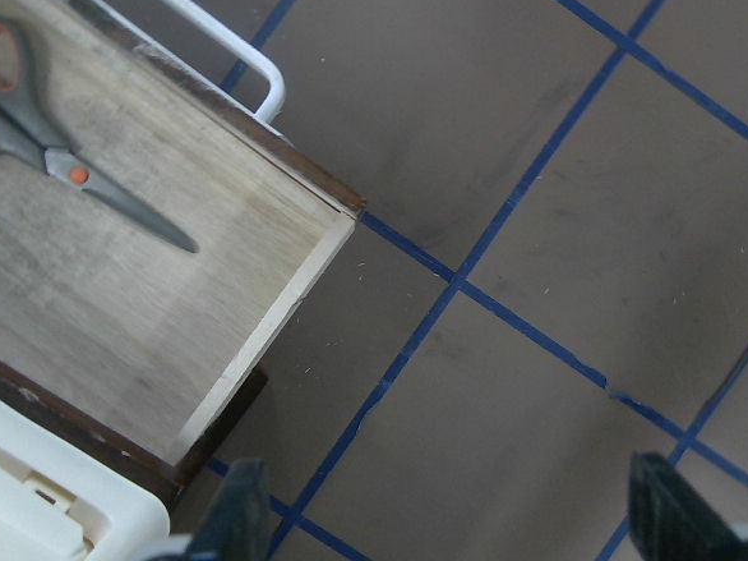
Input: How far does the handle seen at <12, 84> sit to either side of the jaws?
[A] 24.5 centimetres left
[B] 24.5 centimetres right
Output: A
Input: Along the approach direction, how far must the gripper still advance to reach the handle seen at <12, 84>?
[A] 10.4 centimetres
[B] 20.4 centimetres
[C] 14.6 centimetres
Output: B
Input: How big a vertical shift, in the gripper's own frame, aims the gripper at the handle seen at <12, 84>?
[A] 13.9 centimetres down
[B] 13.9 centimetres up
Output: B
